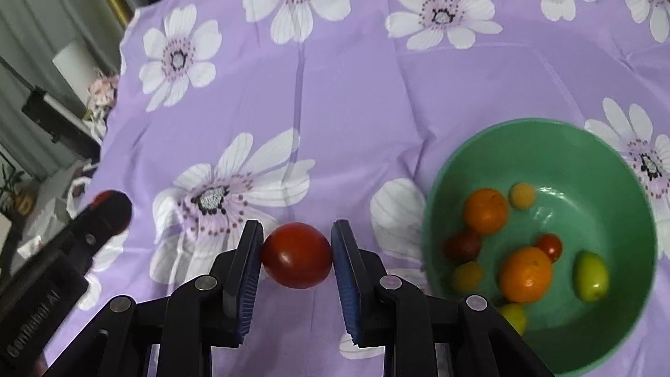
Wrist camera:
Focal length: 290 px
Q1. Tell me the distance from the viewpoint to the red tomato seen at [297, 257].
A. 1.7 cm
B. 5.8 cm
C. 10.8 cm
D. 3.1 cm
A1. C

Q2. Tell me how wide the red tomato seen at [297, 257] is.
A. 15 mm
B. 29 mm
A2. B

